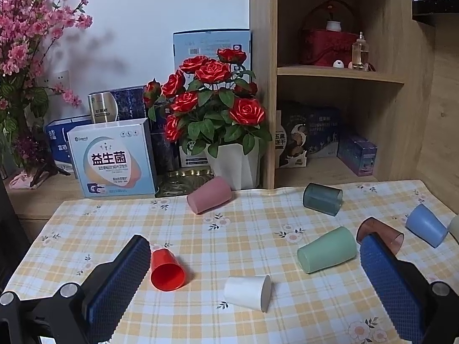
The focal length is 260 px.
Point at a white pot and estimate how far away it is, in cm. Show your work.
Location: (234, 164)
Edges: (213, 172), (259, 162)
Size in the image = √((259 - 213)² + (172 - 162)²) = 47 px
Physical size ≈ 13.3 cm
Depth = focal length × physical size / size in the image = 260 × 13.3 / 47 = 73.6 cm
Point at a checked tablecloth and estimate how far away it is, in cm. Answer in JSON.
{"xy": [256, 336], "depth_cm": 34.2}
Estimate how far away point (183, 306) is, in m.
0.391
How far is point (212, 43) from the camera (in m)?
0.823
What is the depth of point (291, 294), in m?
0.420
